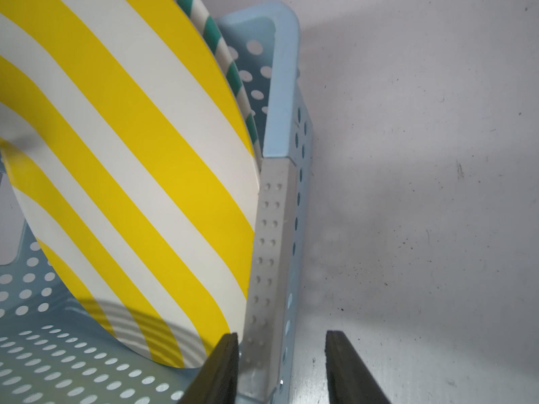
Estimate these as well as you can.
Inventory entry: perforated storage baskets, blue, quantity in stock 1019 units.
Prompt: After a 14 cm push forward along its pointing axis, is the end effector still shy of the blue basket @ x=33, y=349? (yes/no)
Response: No

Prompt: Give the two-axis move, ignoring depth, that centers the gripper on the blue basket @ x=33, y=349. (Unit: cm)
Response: Left: 19.6 cm, then down: 10.2 cm

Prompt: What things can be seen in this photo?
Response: A blue basket with holes, striped items, a grey dimpled strip and dark gripper fingers.

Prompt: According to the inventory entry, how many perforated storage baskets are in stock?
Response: There are 1019 units in stock.

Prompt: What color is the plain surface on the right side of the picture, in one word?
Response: Grey

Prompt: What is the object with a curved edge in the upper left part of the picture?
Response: It is a flat, rounded item with yellow and white stripes.

